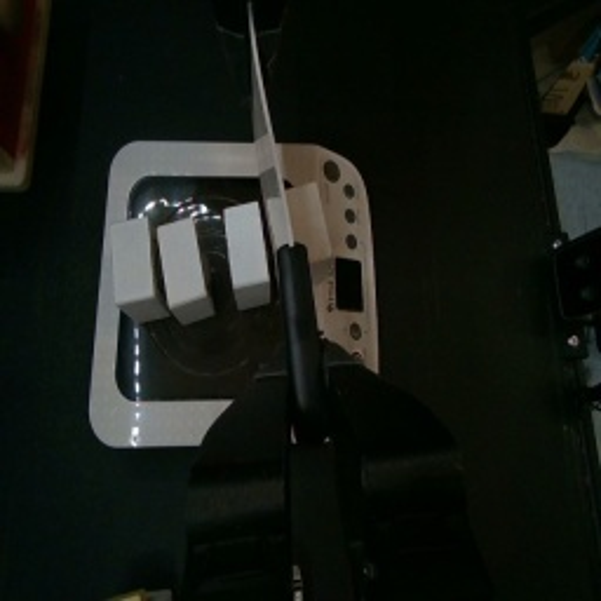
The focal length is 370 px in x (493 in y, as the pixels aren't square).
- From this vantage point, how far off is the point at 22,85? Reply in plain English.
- The z-distance from the camera to the point at 22,85 is 27.4 cm.
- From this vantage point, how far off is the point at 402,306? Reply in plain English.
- The z-distance from the camera to the point at 402,306 is 26.6 cm.
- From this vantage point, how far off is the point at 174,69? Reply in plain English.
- The z-distance from the camera to the point at 174,69 is 29.1 cm.
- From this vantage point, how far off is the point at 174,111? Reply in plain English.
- The z-distance from the camera to the point at 174,111 is 28.4 cm.
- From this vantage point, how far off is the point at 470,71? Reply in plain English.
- The z-distance from the camera to the point at 470,71 is 31.2 cm.
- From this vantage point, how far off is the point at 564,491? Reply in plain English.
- The z-distance from the camera to the point at 564,491 is 25.0 cm.
